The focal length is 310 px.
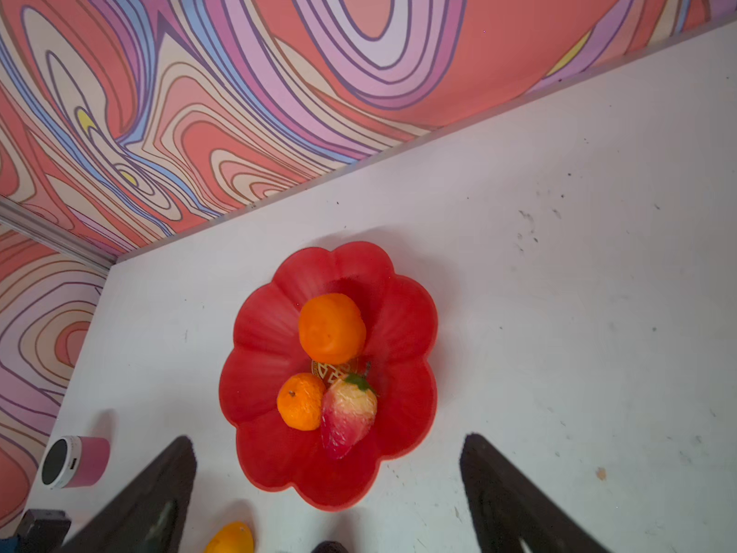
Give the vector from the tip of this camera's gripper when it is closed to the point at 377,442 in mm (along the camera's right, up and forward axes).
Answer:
(20, -92, 194)

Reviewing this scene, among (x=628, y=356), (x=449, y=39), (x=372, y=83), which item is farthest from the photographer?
(x=372, y=83)

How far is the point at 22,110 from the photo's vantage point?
1.305ft

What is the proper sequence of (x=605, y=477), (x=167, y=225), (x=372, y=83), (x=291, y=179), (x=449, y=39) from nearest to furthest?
1. (x=605, y=477)
2. (x=449, y=39)
3. (x=372, y=83)
4. (x=291, y=179)
5. (x=167, y=225)

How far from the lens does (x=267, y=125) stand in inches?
18.33

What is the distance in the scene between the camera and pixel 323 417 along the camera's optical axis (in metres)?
0.304

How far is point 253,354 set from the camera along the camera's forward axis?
379mm

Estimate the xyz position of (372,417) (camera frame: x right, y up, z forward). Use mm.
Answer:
(1, -126, 299)

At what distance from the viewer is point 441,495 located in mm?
285

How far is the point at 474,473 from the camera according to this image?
92mm

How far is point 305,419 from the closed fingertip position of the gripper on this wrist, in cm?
24.6

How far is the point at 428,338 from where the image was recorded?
11.75 inches

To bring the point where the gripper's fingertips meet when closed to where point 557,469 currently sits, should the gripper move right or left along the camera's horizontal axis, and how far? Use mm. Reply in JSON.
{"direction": "right", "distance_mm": 161}

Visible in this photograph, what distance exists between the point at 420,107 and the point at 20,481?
916mm

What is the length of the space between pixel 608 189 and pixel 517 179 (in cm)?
8.3

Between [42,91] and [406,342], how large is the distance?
0.600 m

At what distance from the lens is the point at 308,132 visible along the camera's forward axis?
0.480 meters

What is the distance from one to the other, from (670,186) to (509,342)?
0.202 m

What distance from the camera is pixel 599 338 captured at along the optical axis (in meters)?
0.299

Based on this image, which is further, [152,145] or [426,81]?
[152,145]

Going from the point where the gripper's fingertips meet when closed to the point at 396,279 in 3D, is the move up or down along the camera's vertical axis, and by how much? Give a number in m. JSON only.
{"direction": "up", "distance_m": 0.047}

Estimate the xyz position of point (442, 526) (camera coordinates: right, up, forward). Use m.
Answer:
(0.060, -0.198, 0.275)

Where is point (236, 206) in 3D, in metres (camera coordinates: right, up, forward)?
(-0.269, 0.132, 0.590)

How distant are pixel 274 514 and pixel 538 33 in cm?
59.8

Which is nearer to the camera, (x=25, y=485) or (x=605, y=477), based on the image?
(x=605, y=477)

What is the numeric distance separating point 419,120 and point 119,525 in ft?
1.694

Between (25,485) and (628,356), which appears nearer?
(628,356)
